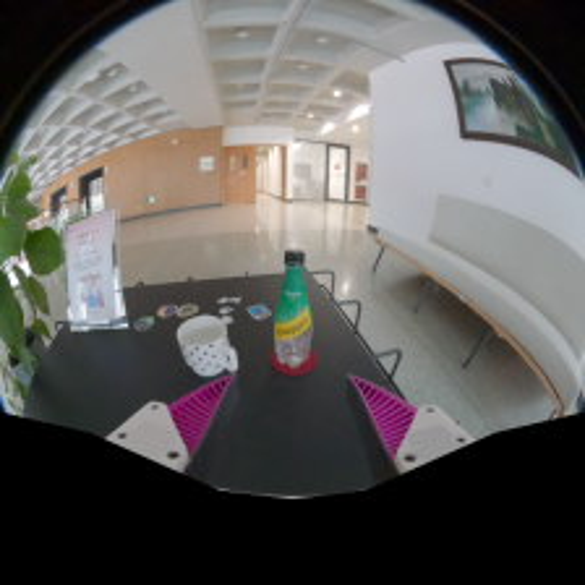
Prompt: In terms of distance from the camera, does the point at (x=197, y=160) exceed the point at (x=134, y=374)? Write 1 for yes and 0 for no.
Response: 1

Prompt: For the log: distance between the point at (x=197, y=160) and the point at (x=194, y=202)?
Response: 1.4 m.

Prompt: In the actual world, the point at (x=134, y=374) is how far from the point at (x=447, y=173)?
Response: 2.7 m.

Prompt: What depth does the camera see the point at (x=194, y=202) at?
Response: 6.5 m.

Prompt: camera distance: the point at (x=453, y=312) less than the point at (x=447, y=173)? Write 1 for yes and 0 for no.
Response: 1

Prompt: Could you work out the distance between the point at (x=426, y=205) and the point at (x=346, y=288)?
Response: 1.6 m.

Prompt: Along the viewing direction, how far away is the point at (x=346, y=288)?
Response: 1.6 m.

